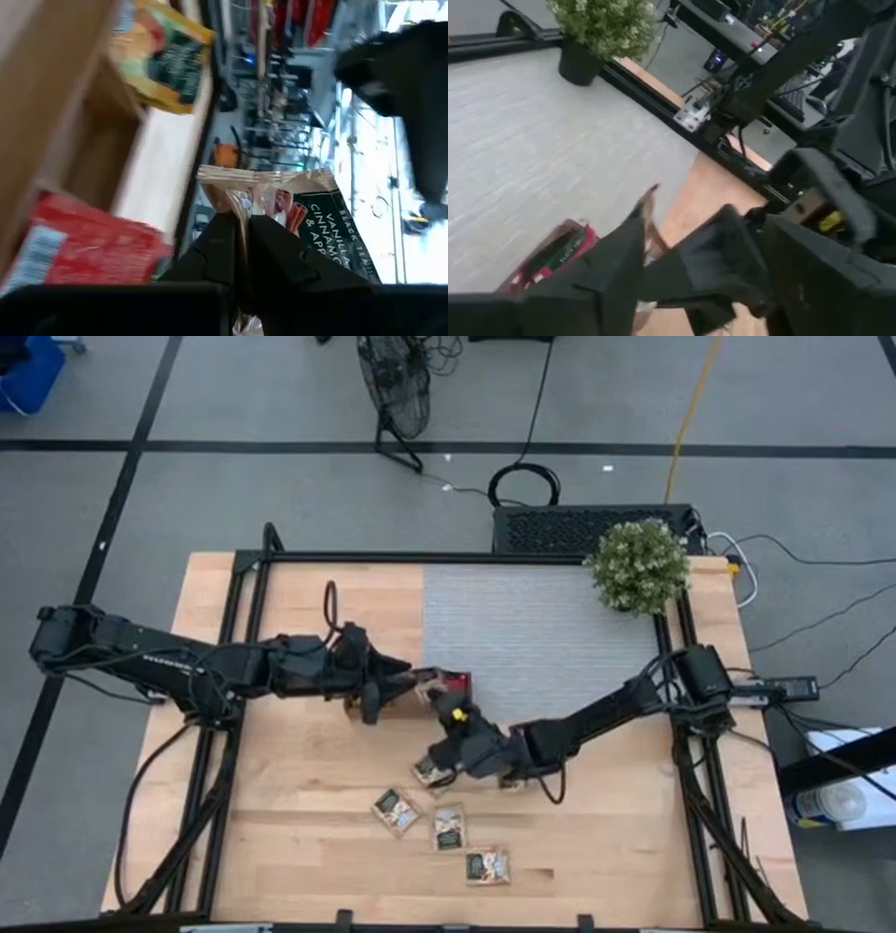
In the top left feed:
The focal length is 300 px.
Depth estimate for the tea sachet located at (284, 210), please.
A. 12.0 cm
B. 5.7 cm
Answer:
A
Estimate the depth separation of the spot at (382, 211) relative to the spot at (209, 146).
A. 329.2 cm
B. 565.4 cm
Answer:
A
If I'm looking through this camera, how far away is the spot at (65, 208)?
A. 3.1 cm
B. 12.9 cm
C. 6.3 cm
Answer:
B
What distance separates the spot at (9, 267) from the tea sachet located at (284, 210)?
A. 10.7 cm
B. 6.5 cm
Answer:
A
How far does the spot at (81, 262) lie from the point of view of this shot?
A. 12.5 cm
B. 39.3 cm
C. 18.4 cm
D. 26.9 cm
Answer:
A
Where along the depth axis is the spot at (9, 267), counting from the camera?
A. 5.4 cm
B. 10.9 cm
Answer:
B
